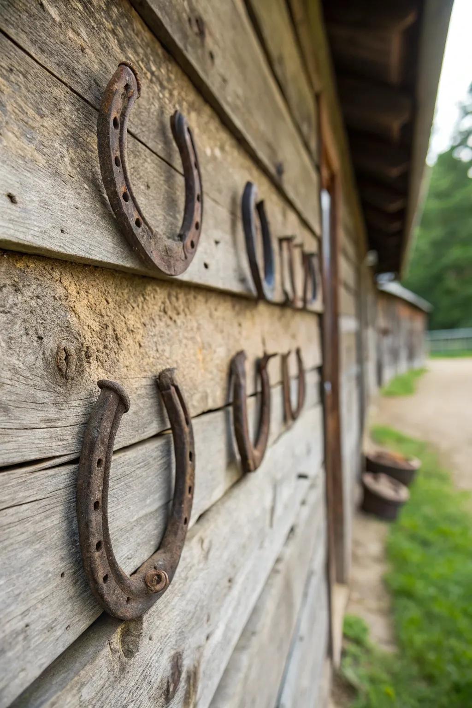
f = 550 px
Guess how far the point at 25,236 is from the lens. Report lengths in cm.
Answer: 79 cm.
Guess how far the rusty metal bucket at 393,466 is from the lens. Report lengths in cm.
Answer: 337 cm.
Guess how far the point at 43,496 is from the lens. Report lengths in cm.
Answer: 80 cm.
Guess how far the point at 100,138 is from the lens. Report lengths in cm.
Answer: 83 cm.
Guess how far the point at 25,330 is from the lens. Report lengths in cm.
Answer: 80 cm.
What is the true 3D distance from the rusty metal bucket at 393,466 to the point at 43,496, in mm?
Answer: 2894 mm.
